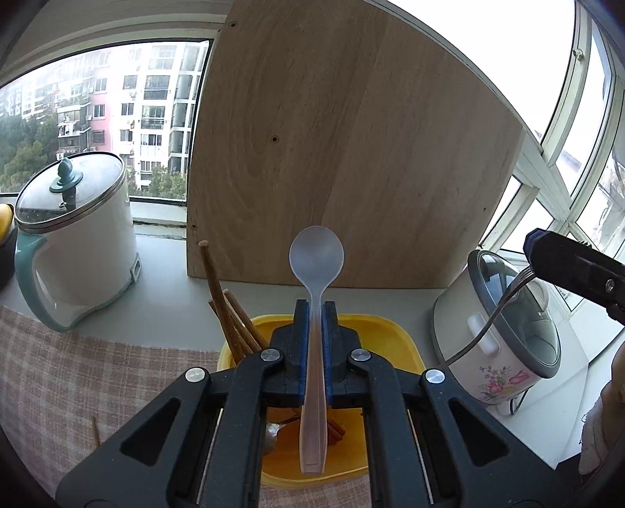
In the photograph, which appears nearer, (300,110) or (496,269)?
(300,110)

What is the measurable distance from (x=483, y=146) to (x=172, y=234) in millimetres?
549

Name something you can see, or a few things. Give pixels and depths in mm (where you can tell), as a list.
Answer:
- metal fork (496, 309)
- checked cloth (98, 371)
- yellow utensil holder (395, 336): 179 mm
- flowered rice cooker (504, 328): 216 mm
- large wooden board (352, 156): 275 mm
- white electric pot (78, 242)

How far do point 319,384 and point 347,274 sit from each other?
0.29 meters

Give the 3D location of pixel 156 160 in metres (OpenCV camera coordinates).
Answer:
(-0.265, -0.146, 0.325)

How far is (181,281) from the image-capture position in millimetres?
303

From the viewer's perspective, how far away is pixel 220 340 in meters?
0.26

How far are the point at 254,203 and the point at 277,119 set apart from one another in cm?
10.2

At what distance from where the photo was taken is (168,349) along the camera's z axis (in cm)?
22.4

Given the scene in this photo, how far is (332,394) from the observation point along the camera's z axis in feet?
0.21

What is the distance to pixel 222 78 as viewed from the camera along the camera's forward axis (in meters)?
0.19

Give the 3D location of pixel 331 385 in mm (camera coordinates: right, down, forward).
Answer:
(6, 45, 68)

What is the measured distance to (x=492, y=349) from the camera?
0.22m

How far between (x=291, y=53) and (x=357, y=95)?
0.09m

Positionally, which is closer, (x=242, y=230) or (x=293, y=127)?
(x=293, y=127)

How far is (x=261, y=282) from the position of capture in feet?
1.15

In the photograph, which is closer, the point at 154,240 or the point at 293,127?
the point at 293,127

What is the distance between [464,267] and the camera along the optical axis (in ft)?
1.56
